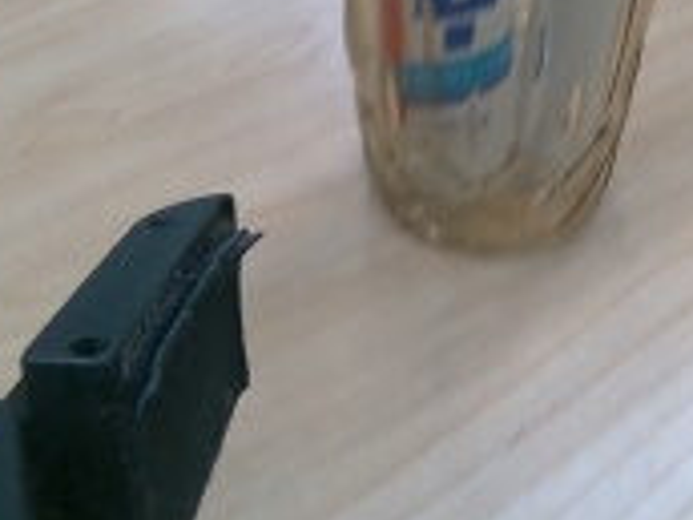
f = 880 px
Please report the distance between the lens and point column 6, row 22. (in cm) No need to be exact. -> I'd say 32 centimeters.
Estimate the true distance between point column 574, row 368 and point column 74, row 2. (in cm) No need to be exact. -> Best guess: 23 centimeters.
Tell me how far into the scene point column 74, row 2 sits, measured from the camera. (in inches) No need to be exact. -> Looks like 13 inches.
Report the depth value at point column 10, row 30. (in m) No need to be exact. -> That's 0.32 meters.
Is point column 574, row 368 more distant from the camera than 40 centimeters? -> nope
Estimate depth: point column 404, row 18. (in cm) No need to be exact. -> I'd say 18 centimeters.
